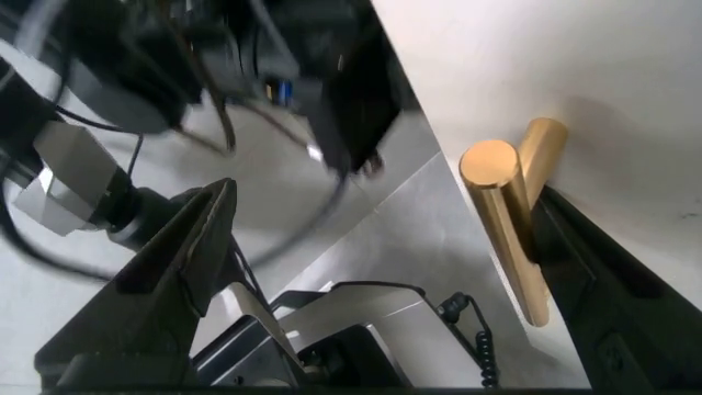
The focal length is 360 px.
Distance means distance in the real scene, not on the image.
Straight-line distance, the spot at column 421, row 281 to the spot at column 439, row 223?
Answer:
About 5.6 inches
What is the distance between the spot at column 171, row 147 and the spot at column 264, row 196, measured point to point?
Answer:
About 7.8 inches
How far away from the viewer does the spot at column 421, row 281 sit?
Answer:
About 31.4 inches
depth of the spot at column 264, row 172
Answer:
About 27.6 inches
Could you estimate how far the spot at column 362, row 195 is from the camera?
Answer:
About 34.6 inches
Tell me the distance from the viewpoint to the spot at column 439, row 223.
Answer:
About 33.2 inches
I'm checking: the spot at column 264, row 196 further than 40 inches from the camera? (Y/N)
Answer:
N
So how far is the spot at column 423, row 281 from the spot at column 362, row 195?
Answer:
About 9.6 inches
